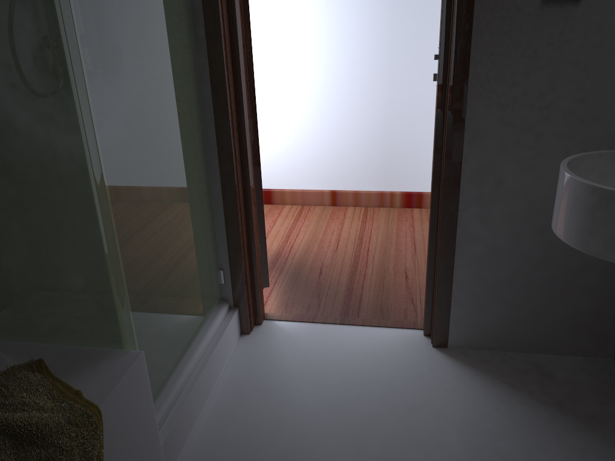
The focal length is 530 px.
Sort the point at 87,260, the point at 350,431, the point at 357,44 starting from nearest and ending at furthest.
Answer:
the point at 87,260 → the point at 350,431 → the point at 357,44

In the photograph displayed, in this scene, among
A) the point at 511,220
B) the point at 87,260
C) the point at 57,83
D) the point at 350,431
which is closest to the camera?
the point at 57,83

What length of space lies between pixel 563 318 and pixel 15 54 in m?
1.91

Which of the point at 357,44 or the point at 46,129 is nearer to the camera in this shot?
the point at 46,129

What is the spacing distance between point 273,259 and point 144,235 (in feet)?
4.70

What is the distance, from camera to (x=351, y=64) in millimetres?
3272

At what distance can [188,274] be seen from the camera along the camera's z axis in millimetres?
1820

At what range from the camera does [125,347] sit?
1.41 m

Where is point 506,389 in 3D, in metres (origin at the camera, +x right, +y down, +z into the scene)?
(0.70, 0.56, 1.87)

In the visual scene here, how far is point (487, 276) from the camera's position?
1956 mm

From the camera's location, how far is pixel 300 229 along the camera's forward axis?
327 centimetres

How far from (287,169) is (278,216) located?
13.9 inches

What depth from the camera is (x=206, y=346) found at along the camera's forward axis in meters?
1.94

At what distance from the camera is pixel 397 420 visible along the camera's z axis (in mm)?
1747

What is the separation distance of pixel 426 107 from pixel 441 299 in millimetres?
1647

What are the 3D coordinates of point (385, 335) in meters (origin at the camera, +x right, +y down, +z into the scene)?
(0.32, 0.43, 2.20)

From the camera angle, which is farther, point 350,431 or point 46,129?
point 350,431

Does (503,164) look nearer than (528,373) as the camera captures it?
Yes

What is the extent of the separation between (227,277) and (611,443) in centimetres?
143

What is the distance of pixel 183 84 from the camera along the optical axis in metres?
1.72

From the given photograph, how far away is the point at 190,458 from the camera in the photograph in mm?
1629

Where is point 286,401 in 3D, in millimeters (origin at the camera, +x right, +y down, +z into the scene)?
(-74, 594, 1852)

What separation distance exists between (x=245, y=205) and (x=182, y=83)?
56 cm
